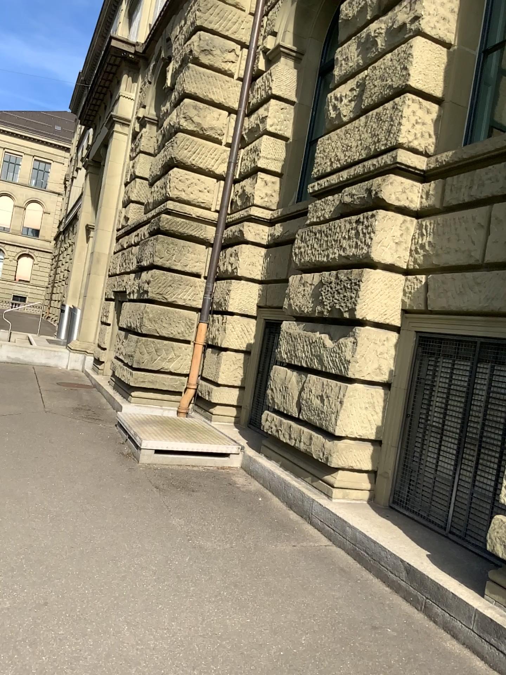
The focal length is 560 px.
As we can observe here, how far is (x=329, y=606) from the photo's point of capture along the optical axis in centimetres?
335

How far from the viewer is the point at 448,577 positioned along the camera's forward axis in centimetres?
357

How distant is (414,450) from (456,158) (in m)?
2.47

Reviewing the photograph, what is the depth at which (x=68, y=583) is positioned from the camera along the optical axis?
3096 millimetres

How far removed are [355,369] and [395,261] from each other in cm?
101

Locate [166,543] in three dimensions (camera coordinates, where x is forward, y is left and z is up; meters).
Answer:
(3.77, 0.58, -1.43)

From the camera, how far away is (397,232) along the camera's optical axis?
195 inches

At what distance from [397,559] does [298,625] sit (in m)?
0.98

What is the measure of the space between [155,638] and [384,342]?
3059 millimetres

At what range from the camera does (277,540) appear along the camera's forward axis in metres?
4.11

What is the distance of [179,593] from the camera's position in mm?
3184

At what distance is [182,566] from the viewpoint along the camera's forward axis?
3.49 meters

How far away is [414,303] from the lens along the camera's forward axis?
15.6ft

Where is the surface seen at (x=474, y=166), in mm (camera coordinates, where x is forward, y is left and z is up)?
(4398, -1742, 1285)

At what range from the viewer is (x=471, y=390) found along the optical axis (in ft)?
14.1

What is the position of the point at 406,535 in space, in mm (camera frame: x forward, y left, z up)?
(4266, -1169, -1558)

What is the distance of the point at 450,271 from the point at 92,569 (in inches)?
130
